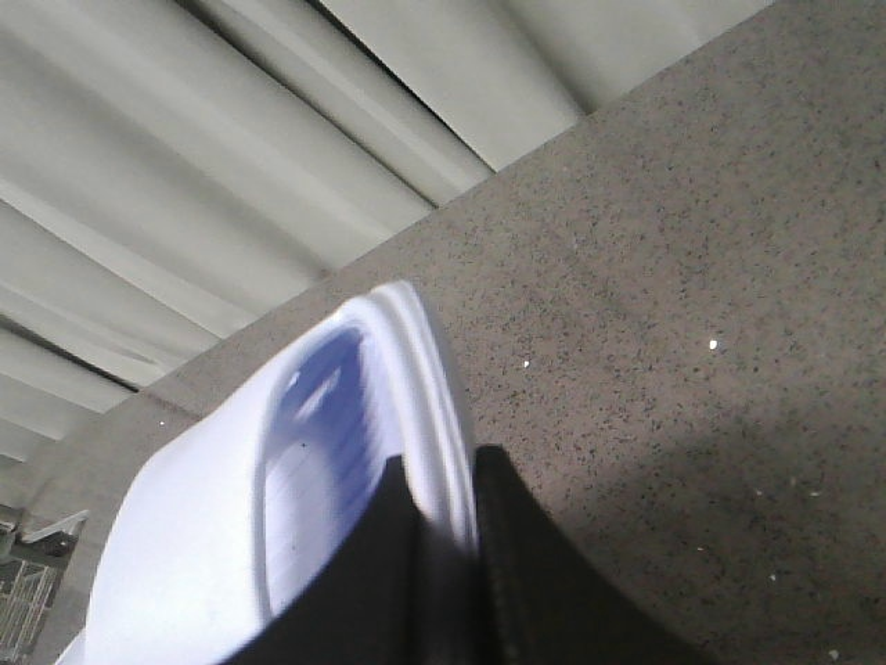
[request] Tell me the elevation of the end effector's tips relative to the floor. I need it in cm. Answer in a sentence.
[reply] The tips are 22 cm up.
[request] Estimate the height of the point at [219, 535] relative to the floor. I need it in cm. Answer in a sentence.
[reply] It's 23 cm up.
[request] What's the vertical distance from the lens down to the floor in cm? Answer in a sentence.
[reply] It's 30 cm up.
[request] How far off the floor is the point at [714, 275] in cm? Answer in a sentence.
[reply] Its height is 0 cm.
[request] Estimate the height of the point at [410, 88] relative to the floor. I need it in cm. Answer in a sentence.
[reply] Its height is 11 cm.
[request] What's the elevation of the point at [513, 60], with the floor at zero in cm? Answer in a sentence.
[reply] It's 8 cm up.
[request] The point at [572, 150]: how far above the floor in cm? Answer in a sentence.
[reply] It's 0 cm up.
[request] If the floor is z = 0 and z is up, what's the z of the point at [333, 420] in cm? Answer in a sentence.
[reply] Its height is 22 cm.
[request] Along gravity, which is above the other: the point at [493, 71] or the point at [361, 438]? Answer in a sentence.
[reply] It's the point at [361, 438].
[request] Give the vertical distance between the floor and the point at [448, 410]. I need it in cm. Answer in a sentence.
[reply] Its height is 24 cm.
